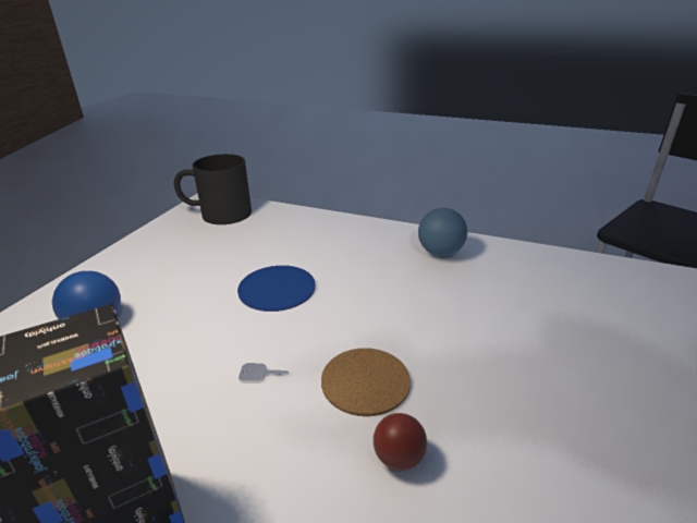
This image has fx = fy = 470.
> the depth at the ball at x=442, y=232?
24.1 in.
> Tell me if the key at x=257, y=373 is nearer to the camera than 9.7 in.
No.
> camera to the coaster at x=276, y=288 distance pls
23.1 in.
> Does the spot at pixel x=290, y=373 appear closer to the camera than the spot at pixel x=220, y=294 in this picture?
Yes.
> Depth estimate for the spot at pixel x=414, y=461, please.
14.0 in.
> how far is the ball at x=442, y=232 from the key at x=257, y=373 in real life
11.7 in.
